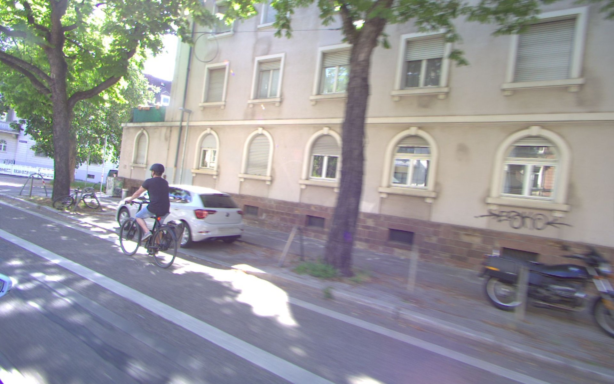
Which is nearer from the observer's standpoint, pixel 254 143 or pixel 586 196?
pixel 586 196

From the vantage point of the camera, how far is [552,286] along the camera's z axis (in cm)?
507

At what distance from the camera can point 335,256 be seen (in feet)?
19.4

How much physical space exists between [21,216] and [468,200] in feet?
42.5

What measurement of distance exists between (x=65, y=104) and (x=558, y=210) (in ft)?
54.6

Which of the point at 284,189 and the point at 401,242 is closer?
the point at 401,242

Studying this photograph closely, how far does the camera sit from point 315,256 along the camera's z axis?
817 centimetres

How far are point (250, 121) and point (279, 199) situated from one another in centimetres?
347

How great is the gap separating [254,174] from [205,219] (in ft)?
18.7

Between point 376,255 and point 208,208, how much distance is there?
4961 mm

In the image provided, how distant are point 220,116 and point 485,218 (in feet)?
36.6

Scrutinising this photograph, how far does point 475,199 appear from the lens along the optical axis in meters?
8.74

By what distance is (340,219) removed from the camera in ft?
19.7

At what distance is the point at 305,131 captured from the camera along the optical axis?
38.5 ft

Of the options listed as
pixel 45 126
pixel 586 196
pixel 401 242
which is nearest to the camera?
pixel 586 196

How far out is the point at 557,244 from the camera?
772 centimetres

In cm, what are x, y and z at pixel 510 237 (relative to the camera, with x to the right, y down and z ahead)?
(525, 92, 821)

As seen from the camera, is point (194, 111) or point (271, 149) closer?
point (271, 149)

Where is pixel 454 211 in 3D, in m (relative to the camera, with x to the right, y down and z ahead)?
(4.18, 0.29, 9.00)

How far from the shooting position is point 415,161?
33.2 ft

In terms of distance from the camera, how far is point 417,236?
9.42m

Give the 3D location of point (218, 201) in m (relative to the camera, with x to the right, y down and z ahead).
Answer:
(-2.29, 0.02, 8.02)

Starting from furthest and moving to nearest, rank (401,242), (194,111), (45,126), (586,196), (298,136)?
(45,126), (194,111), (298,136), (401,242), (586,196)
